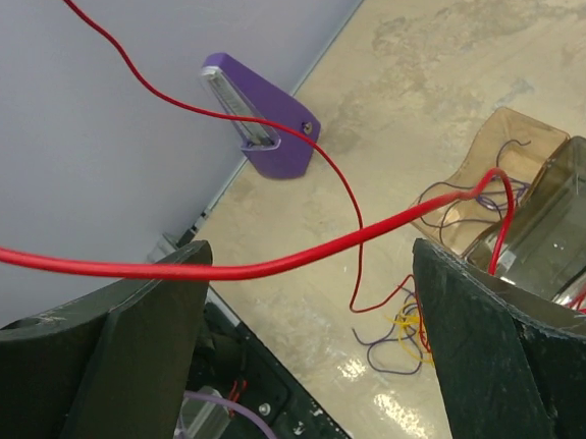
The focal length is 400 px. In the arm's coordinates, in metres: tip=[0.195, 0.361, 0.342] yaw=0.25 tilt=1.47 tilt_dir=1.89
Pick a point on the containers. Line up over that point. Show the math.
Containers: at (549, 205)
Spot straight below the gripper: (487, 376)
Gap right in the image ≈ 0.100 m
Gap up in the image ≈ 0.158 m
Image right, in the arm's axes = (cos(yaw), sin(yaw)) = (cos(0.25), sin(0.25)) = (0.969, 0.247)
Image up, in the arm's axes = (-sin(yaw), cos(yaw)) = (-0.247, 0.969)
Move = gap right · image right + gap up · image up = 0.100 · (0.969, 0.247) + 0.158 · (-0.247, 0.969) = (0.058, 0.178) m
Target = tip + move = (0.195, 0.361) + (0.058, 0.178) = (0.253, 0.539) m
Distance to move = √(0.058² + 0.178²) = 0.187 m
Lined up before moving (within 0.02 m)? 0.187 ≥ 0.02, so no
